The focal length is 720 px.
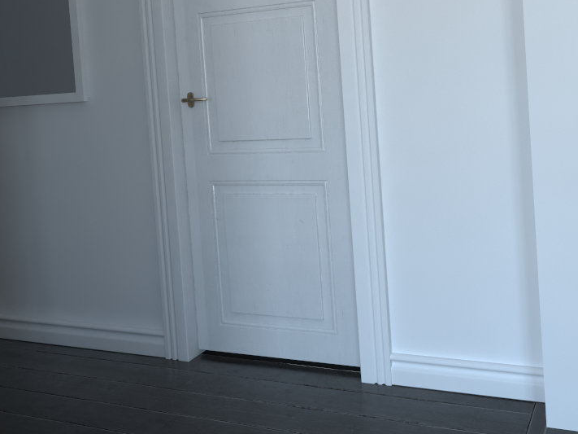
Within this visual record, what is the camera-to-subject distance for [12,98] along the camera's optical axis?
3424 millimetres

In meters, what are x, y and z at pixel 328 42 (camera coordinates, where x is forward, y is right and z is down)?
(2.75, 0.15, -0.68)

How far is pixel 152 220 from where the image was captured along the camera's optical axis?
322cm

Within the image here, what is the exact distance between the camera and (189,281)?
127 inches

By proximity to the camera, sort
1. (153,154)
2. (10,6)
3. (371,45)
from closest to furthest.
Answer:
(371,45) → (153,154) → (10,6)

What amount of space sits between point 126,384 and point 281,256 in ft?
2.64

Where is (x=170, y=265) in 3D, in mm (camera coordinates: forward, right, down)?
(3195, -513, 204)

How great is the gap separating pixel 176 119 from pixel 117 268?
761 mm

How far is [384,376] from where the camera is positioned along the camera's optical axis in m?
2.84

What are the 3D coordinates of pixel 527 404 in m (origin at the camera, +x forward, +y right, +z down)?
(2.59, 0.83, 0.64)

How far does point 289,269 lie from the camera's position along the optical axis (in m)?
3.02

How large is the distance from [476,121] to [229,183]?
1.10 metres

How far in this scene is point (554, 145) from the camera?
221cm

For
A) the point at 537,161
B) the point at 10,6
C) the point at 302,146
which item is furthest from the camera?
the point at 10,6

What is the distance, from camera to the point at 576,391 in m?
2.35

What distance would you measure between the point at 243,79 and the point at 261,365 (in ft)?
3.93

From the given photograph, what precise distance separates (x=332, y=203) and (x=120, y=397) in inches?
43.7

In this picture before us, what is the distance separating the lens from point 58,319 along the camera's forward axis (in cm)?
358

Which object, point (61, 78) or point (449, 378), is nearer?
point (449, 378)

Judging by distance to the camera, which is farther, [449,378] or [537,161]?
[449,378]

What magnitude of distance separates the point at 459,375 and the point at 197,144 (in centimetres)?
141

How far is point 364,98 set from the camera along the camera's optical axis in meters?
2.64

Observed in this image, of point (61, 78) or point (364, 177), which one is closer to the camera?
point (364, 177)
